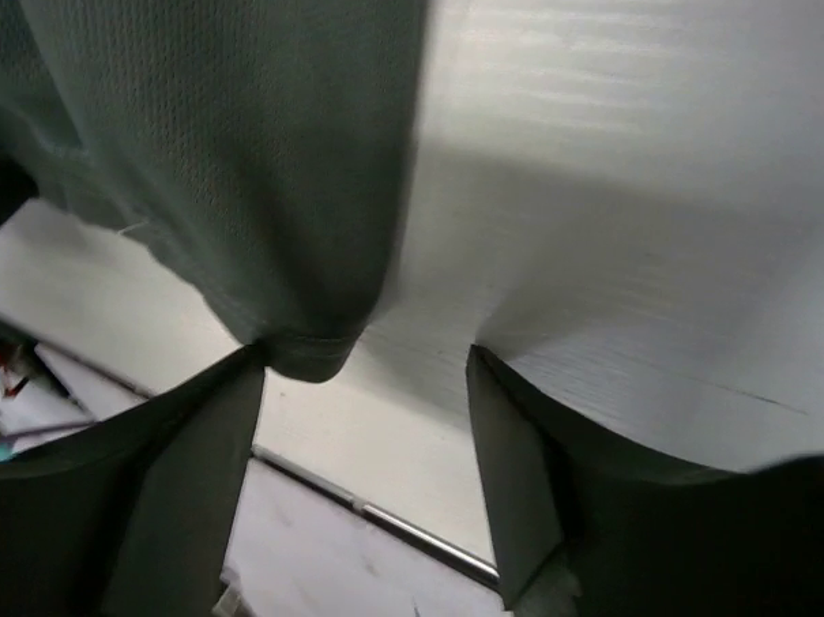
What distance lies between the cloth at (211, 109) and the tips of the gripper?
1: 7.9 cm
2: 2.0 cm
3: 4.0 cm
4: 15.8 cm
1
